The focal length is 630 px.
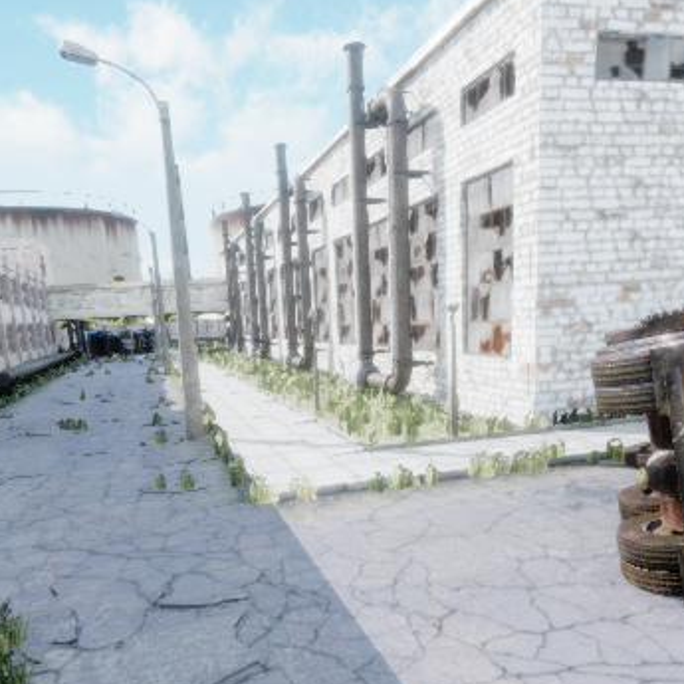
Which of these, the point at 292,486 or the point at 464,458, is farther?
the point at 464,458

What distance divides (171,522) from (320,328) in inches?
1101

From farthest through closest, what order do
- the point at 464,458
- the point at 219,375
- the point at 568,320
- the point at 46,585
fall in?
the point at 219,375 → the point at 568,320 → the point at 464,458 → the point at 46,585

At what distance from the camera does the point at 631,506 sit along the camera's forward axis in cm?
859

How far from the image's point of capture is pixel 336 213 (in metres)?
32.9

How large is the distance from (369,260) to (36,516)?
67.6 ft

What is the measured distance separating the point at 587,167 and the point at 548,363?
486 centimetres

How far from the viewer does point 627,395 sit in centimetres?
702

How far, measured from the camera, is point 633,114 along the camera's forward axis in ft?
57.6

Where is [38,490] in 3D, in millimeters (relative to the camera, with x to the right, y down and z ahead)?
(-6469, 3179, 12768)

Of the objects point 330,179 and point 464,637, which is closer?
point 464,637

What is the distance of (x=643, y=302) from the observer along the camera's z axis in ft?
58.6

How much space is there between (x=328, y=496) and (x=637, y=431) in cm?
896

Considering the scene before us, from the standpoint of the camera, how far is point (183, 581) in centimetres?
770

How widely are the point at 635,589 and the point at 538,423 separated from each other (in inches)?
383

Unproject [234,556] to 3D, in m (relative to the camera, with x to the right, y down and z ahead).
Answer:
(-1.53, 3.06, 8.56)

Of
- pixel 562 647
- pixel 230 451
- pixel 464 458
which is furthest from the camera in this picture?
pixel 230 451

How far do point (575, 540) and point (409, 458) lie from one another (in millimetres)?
5756

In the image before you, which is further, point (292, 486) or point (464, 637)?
point (292, 486)

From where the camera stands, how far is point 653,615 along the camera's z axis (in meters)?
6.45

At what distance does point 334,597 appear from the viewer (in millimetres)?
7101

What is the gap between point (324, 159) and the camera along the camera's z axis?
113 feet

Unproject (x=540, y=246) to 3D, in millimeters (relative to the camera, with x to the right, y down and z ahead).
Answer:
(4885, -2182, 16897)
